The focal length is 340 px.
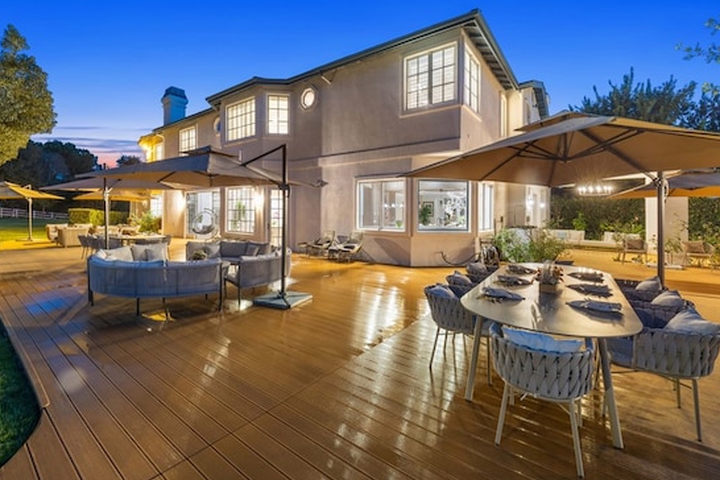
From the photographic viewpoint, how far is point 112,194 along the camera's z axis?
11.5 meters

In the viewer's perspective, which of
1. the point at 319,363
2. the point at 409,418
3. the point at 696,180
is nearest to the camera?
the point at 409,418

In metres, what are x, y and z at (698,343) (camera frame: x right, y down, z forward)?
(2.50, 0.76, 2.71)

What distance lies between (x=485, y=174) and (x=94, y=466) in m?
5.38

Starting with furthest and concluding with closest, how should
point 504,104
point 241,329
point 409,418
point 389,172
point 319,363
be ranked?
point 504,104, point 389,172, point 241,329, point 319,363, point 409,418

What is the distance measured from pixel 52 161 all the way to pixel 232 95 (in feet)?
117

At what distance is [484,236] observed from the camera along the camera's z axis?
37.2 ft

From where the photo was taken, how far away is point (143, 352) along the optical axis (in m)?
4.06

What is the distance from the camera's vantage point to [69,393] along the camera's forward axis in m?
3.11

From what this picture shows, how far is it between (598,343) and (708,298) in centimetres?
668

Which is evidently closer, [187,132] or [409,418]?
[409,418]

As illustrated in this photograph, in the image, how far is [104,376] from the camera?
3.47 m

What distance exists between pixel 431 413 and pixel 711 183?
6784mm

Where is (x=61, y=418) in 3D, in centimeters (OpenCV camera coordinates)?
(-245, 145, 272)

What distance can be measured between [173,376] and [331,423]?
6.06ft

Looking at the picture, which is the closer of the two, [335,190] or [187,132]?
[335,190]

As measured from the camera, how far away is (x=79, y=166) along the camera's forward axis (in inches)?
1550

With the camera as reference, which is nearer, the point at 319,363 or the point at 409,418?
the point at 409,418

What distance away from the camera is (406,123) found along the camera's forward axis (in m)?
10.5

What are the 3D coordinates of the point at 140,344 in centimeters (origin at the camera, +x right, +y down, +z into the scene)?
(-284, 134, 430)

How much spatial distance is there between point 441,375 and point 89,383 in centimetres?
359

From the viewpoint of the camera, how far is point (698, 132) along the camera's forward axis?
2.61m

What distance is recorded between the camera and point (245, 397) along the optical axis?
10.4ft
